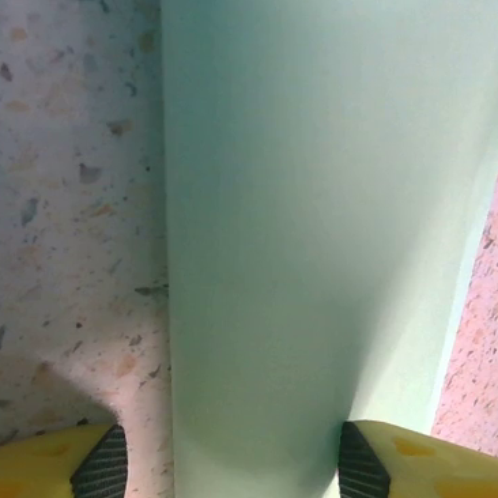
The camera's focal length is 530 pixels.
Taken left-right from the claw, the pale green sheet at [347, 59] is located 1.8 centimeters right.
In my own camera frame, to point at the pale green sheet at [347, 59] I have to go up.
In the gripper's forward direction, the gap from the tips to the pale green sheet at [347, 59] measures 1.8 centimeters.
